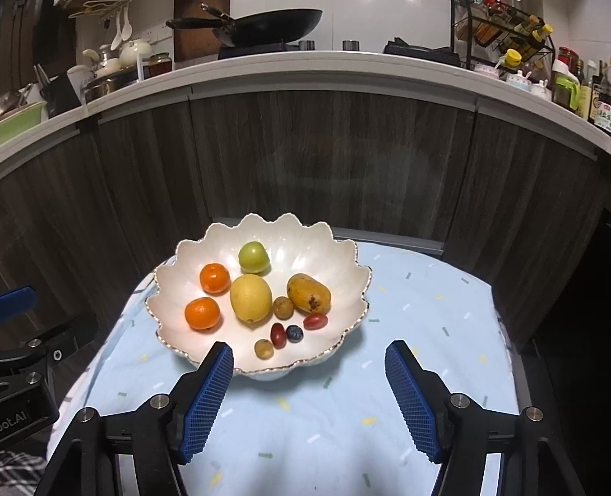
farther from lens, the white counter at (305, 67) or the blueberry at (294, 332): the white counter
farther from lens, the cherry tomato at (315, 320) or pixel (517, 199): pixel (517, 199)
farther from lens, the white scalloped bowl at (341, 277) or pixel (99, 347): pixel (99, 347)
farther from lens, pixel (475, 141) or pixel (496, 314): pixel (475, 141)
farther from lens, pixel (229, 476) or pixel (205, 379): pixel (229, 476)
